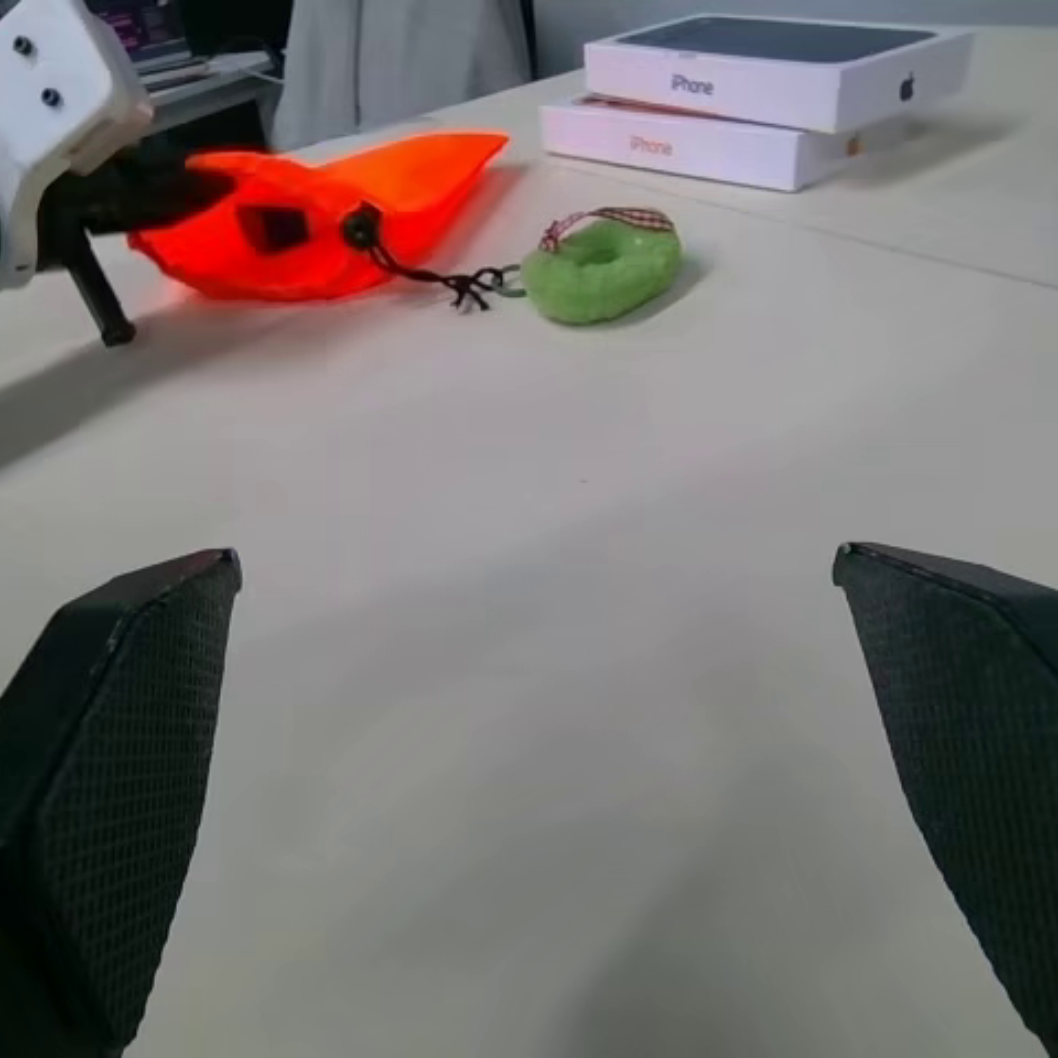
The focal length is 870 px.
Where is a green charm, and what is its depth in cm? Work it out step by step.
Location: (587, 276)
Edge pixels: (530, 299), (670, 229)
Size in the image = sqrt((670 - 530)^2 + (299 - 229)^2) = 157 px
Real size: about 6.3 cm
Depth = focal length * real size / size in the image = 870 * 6.3 / 157 = 34.9 cm
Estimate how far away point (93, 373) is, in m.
0.359
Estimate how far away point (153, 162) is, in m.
0.352
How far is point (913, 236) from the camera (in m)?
0.352
